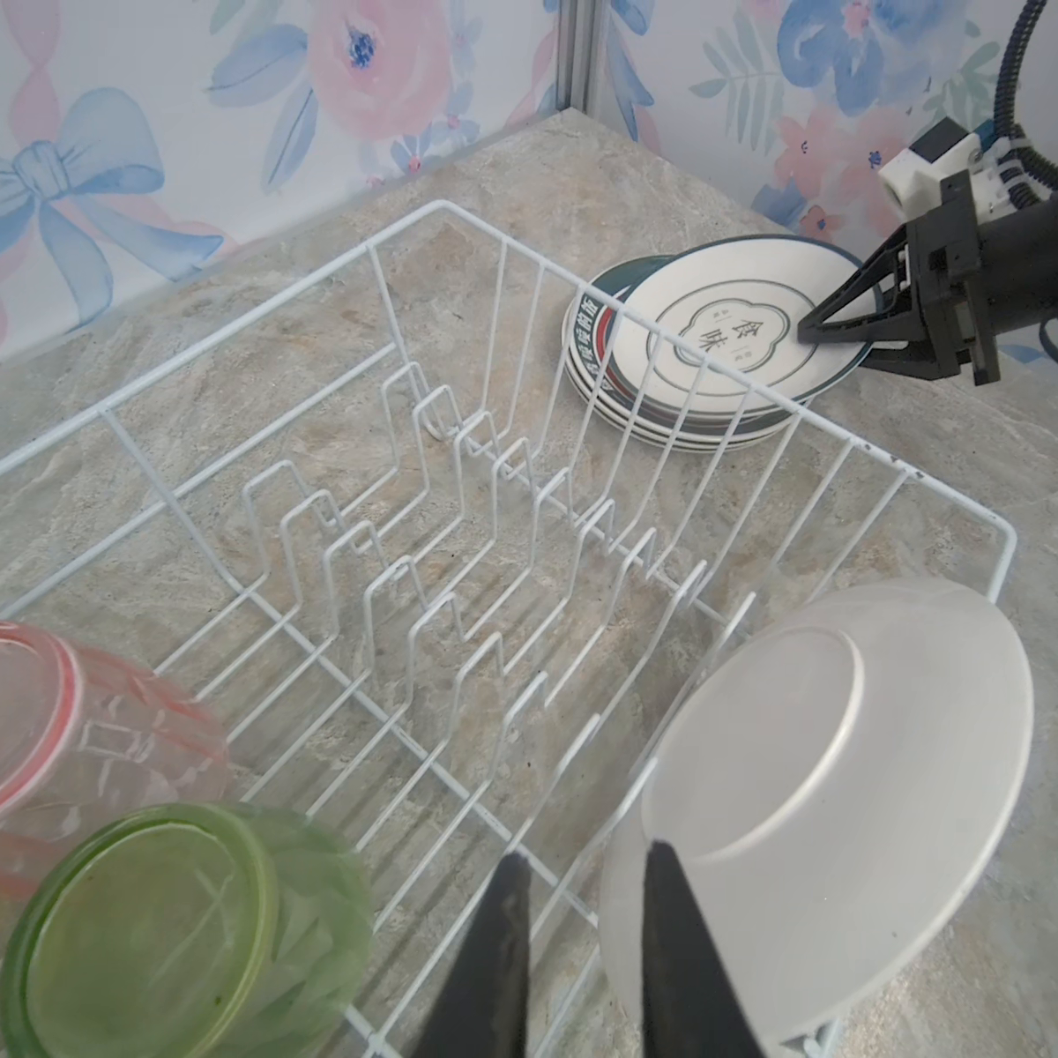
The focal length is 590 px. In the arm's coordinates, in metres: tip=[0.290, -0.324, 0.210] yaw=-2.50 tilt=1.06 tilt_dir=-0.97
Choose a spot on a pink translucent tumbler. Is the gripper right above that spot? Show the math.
Pink translucent tumbler: pixel (8, 736)
Spot straight below the gripper: (539, 940)
Gap right in the image ≈ -0.163 m
Gap up in the image ≈ 0.046 m
Image right, in the arm's axes = (cos(yaw), sin(yaw)) = (cos(-2.50), sin(-2.50)) = (-0.801, -0.598)
Image up, in the arm's axes = (-sin(yaw), cos(yaw)) = (0.598, -0.801)
Move = gap right × image right + gap up × image up = -0.163 × (-0.801, -0.598) + 0.046 × (0.598, -0.801) = (0.158, 0.061) m
Goal = tip + move = (0.290, -0.324) + (0.158, 0.061) = (0.448, -0.263) m
Length of the move = √(0.158² + 0.061²) = 0.169 m
Lined up (within 0.02 m)? 0.169 ≥ 0.02, so no
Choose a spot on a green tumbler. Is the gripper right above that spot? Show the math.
Green tumbler: pixel (190, 942)
Spot straight below the gripper: (539, 940)
Gap right in the image ≈ -0.095 m
Gap up in the image ≈ -0.004 m
Image right, in the arm's axes = (cos(yaw), sin(yaw)) = (cos(-2.50), sin(-2.50)) = (-0.801, -0.598)
Image up, in the arm's axes = (-sin(yaw), cos(yaw)) = (0.598, -0.801)
Move = gap right × image right + gap up × image up = -0.095 × (-0.801, -0.598) + (-0.004) × (0.598, -0.801) = (0.074, 0.060) m
Goal = tip + move = (0.290, -0.324) + (0.074, 0.060) = (0.364, -0.264) m
Length of the move = √(0.074² + 0.060²) = 0.095 m
Lined up (within 0.02 m)? 0.095 ≥ 0.02, so no
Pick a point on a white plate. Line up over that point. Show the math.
White plate: pixel (843, 755)
Spot straight below the gripper: (539, 940)
Gap right in the image ≈ 0.084 m
Gap up in the image ≈ 0.037 m
Image right, in the arm's axes = (cos(yaw), sin(yaw)) = (cos(-2.50), sin(-2.50)) = (-0.801, -0.598)
Image up, in the arm's axes = (-sin(yaw), cos(yaw)) = (0.598, -0.801)
Move = gap right × image right + gap up × image up = 0.084 × (-0.801, -0.598) + 0.037 × (0.598, -0.801) = (-0.045, -0.080) m
Goal = tip + move = (0.290, -0.324) + (-0.045, -0.080) = (0.245, -0.404) m
Length of the move = √((-0.045)² + (-0.080)²) = 0.092 m
Lined up to begin with (within 0.02 m)? 0.092 ≥ 0.02, so no
